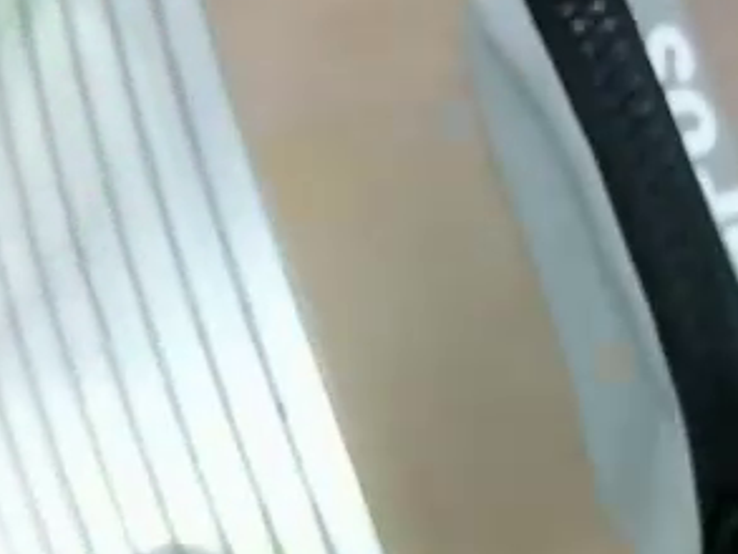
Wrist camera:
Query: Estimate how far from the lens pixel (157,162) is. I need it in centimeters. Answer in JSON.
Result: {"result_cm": 53.1}
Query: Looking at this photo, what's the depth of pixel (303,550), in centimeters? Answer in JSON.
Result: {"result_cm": 50.2}
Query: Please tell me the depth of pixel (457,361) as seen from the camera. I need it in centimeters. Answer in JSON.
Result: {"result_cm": 33.8}
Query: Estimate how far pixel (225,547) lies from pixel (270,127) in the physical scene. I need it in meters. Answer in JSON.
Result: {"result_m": 0.267}
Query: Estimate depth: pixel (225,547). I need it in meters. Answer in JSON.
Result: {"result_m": 0.513}
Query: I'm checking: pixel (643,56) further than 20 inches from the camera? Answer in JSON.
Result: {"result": false}
